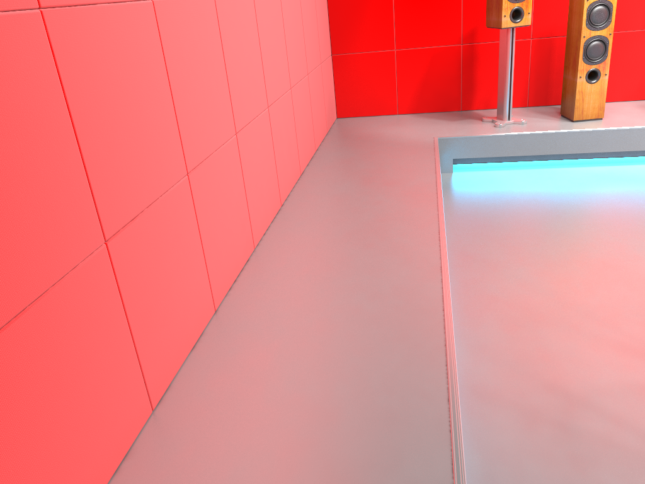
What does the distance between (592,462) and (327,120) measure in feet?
10.3

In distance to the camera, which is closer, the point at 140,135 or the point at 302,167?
the point at 140,135

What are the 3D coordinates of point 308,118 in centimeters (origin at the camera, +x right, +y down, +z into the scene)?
(-9, -77, 350)

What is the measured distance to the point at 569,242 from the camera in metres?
2.72

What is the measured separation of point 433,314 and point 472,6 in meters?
3.11

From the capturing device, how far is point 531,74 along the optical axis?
13.9 feet

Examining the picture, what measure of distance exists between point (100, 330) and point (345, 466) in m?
0.63

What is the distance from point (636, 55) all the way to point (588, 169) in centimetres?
111

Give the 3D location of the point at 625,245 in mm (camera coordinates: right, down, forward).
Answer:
(1432, 16, 2638)

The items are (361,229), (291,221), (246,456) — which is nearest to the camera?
(246,456)

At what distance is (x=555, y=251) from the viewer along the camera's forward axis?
8.70 feet

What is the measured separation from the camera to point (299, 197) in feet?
9.63

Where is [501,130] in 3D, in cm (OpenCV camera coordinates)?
(121, -75, 377)

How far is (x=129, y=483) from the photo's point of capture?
50.3 inches

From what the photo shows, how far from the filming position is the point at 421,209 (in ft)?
8.60

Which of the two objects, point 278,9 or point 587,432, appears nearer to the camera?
point 587,432

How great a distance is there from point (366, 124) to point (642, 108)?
6.43ft

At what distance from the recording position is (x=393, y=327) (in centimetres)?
175

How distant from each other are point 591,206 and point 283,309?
206cm

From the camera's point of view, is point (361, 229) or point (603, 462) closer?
point (603, 462)

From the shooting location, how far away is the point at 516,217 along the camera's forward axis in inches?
120

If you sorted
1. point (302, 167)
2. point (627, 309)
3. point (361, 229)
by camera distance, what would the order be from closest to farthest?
point (627, 309), point (361, 229), point (302, 167)

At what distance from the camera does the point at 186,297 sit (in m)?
1.71
